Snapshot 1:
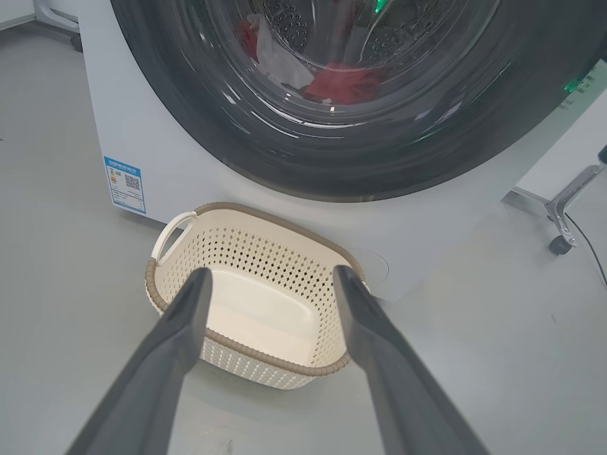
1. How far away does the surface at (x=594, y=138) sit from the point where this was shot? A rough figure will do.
924 millimeters
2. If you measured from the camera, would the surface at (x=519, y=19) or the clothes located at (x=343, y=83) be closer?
the surface at (x=519, y=19)
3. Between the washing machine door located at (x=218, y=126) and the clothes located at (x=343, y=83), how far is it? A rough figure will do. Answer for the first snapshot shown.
156 millimeters
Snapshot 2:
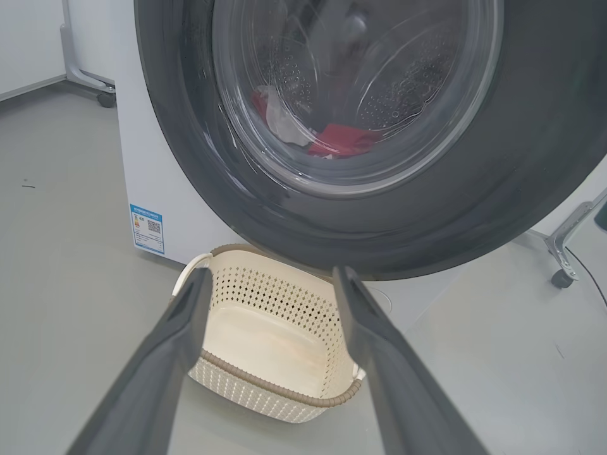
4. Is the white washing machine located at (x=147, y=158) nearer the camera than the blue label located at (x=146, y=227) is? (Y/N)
Y
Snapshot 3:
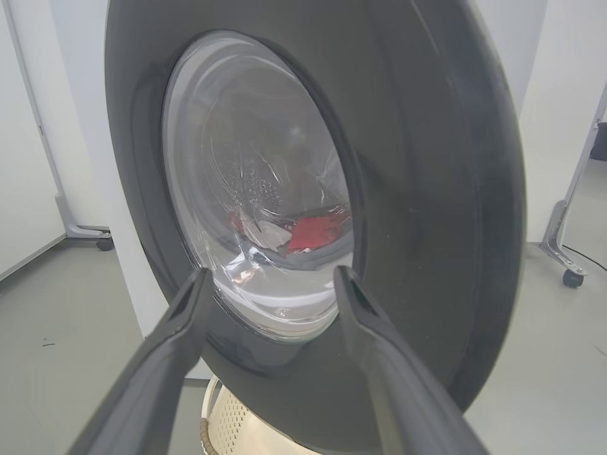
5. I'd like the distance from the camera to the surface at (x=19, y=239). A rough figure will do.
815 millimeters
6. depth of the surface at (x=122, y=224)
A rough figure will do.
446 millimeters
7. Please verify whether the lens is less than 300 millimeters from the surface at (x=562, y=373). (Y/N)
N
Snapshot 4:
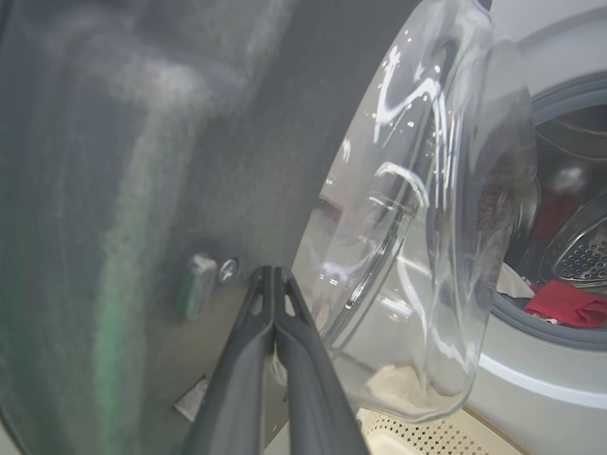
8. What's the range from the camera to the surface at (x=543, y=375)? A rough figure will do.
442 millimeters
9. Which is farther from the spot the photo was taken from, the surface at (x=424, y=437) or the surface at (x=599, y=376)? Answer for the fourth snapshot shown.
the surface at (x=424, y=437)
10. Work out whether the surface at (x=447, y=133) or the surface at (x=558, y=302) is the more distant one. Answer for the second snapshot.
the surface at (x=558, y=302)
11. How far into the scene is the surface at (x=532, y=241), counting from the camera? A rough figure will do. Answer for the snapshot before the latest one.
1115 millimeters
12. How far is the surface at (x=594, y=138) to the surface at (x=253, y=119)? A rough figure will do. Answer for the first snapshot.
1043 millimeters
